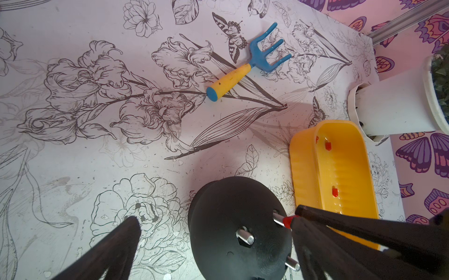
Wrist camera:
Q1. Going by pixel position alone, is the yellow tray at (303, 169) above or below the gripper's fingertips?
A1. above

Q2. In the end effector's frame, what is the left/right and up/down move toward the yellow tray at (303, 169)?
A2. right: 160 mm, down: 93 mm

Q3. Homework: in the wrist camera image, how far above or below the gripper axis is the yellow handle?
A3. up: 53 mm

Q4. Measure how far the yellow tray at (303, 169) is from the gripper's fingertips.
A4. 252 mm

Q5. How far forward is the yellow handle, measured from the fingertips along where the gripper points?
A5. 222 mm

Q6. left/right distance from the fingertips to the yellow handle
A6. right: 29 mm

